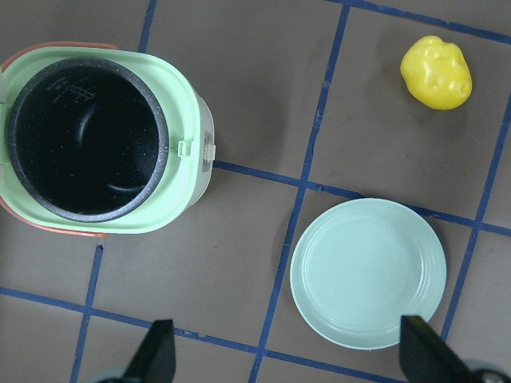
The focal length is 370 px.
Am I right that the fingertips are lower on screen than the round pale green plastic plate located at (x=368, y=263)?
yes
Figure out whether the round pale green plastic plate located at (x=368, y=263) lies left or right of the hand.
right
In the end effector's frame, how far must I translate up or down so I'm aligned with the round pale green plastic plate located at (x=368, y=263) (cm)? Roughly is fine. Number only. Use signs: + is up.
-7
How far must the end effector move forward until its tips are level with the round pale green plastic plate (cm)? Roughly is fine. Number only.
33
